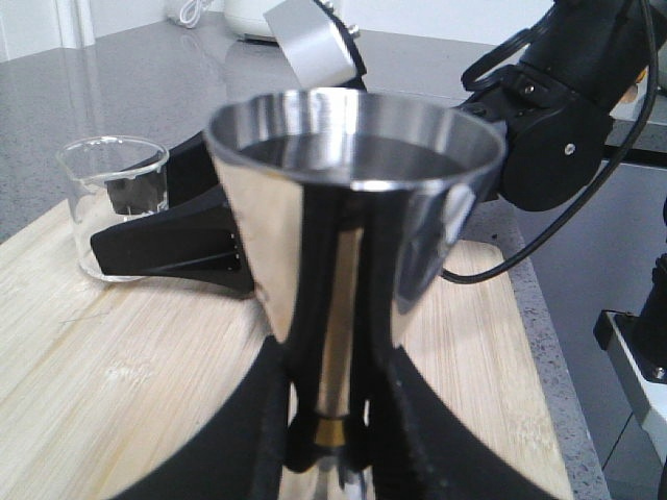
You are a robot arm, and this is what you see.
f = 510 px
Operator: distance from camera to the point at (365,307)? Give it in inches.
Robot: Looks like 3.1 inches.
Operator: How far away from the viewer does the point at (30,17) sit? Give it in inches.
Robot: Depth: 27.8 inches.
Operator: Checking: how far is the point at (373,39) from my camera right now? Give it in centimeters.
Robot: Roughly 115.2 centimeters from the viewpoint.
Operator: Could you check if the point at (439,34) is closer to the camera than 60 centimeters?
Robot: No
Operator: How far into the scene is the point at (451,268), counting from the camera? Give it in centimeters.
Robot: Close to 29.8 centimeters.
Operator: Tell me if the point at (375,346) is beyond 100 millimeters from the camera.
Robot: No
